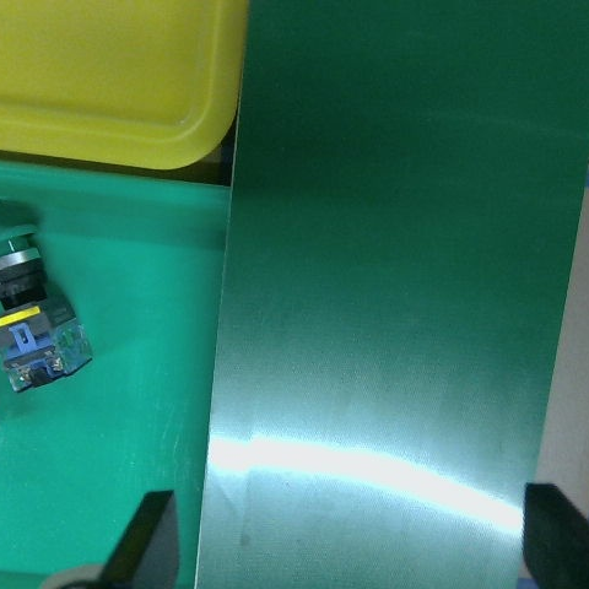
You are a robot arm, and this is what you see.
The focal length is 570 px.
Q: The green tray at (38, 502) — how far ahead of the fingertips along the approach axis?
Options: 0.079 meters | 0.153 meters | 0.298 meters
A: 0.153 meters
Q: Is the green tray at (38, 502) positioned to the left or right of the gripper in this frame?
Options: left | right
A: left
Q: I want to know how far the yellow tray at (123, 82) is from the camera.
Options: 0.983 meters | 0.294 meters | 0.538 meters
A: 0.294 meters
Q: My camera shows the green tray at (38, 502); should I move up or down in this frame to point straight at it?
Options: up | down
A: down
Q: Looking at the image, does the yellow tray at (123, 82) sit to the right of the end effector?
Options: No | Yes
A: No
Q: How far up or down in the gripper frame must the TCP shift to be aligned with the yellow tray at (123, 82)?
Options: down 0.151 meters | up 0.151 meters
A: up 0.151 meters
